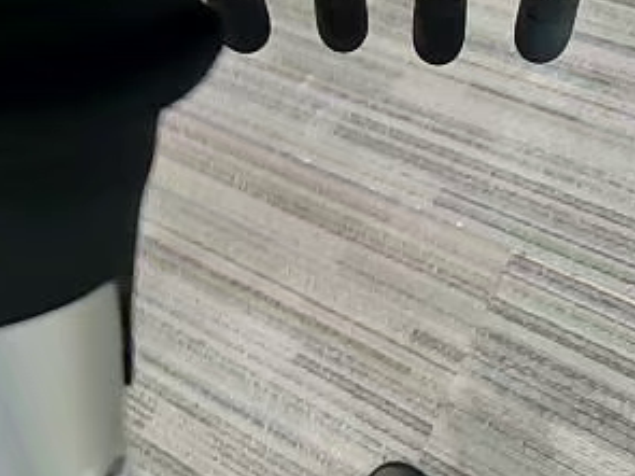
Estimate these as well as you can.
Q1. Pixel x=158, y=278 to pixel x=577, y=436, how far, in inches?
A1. around 17.5 in

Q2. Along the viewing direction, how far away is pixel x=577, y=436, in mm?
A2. around 575 mm

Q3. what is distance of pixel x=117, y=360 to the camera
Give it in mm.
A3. around 77 mm

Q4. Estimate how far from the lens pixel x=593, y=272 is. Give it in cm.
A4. around 60.8 cm

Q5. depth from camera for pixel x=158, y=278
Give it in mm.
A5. around 743 mm

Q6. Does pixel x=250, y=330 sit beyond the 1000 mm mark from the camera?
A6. no

